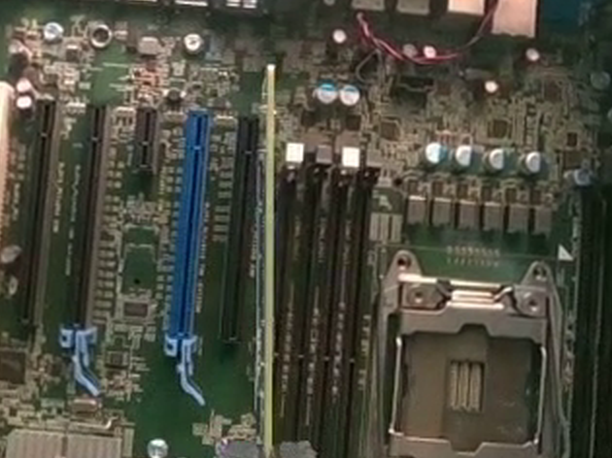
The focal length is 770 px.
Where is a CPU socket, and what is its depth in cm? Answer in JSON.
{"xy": [467, 365], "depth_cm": 30.8}
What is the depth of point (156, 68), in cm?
31.8
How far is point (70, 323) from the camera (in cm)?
30.2
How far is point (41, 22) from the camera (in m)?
0.319
